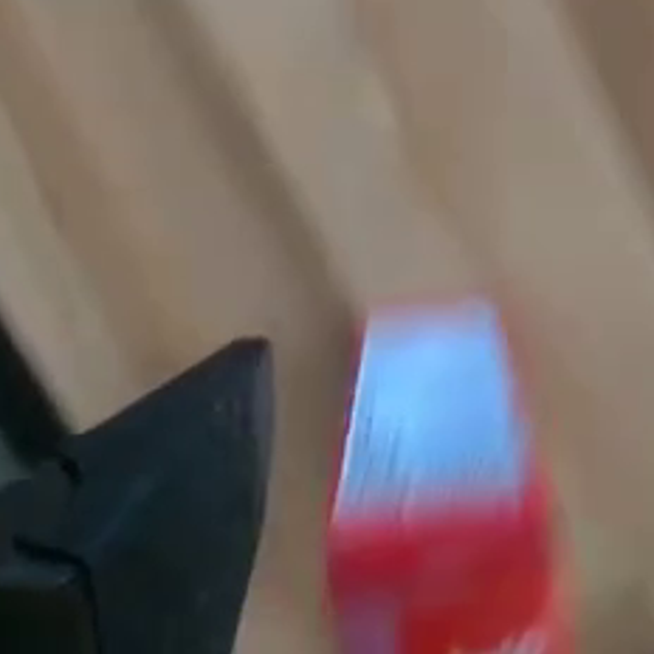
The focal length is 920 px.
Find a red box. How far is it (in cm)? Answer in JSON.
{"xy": [452, 627], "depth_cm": 15.7}
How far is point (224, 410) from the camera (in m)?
0.085
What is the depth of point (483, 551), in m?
0.158
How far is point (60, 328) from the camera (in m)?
0.272
